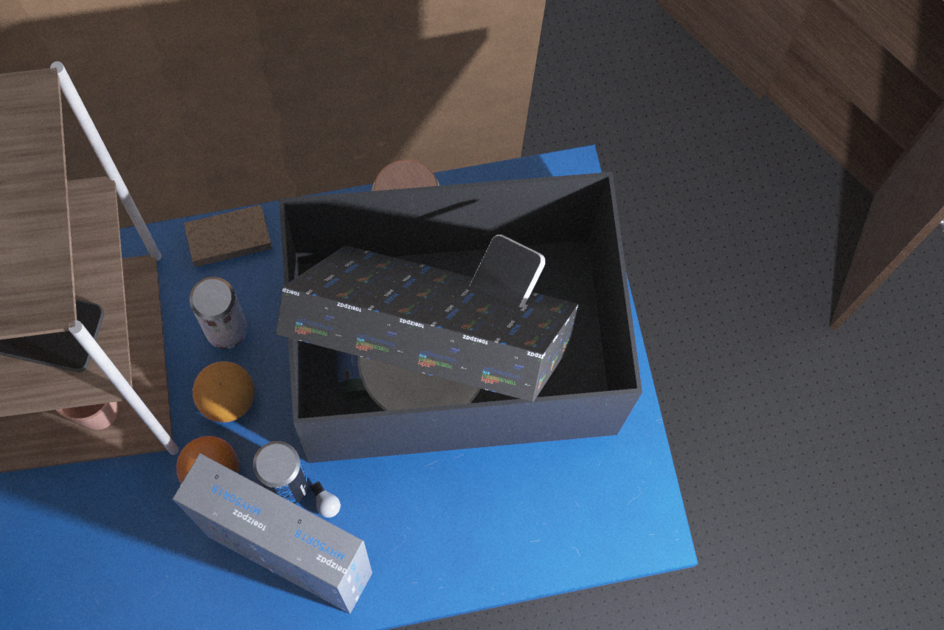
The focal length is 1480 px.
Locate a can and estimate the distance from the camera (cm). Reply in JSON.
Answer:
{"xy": [218, 312], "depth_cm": 171.3}

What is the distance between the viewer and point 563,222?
1.818 metres

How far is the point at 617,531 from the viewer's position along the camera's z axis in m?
1.789

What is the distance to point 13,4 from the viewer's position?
1876mm

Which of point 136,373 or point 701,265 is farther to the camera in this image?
point 701,265

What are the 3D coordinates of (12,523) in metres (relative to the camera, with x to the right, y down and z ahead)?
(-0.550, 0.249, 1.768)

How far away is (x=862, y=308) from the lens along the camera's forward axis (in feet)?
9.064

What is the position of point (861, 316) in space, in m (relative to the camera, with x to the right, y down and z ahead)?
(0.727, 0.003, 2.758)

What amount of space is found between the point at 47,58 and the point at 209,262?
41.0 cm

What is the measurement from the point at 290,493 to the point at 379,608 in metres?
0.178

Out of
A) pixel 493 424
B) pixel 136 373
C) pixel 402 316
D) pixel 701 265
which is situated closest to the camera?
pixel 402 316

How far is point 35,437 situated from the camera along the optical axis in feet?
5.873

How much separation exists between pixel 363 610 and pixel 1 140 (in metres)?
0.719

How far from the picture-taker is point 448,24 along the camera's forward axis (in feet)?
7.104

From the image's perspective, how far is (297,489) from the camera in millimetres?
1721

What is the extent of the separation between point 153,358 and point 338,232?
283mm

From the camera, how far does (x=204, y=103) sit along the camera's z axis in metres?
2.248
